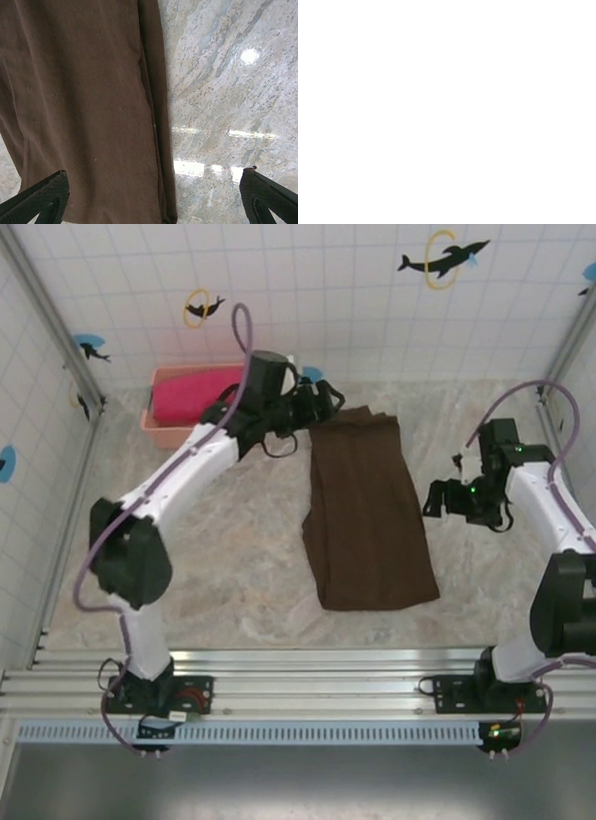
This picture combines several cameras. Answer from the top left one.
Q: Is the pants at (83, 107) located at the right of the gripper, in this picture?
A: No
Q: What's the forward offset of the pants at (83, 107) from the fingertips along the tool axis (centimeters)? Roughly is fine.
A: It's 13cm.
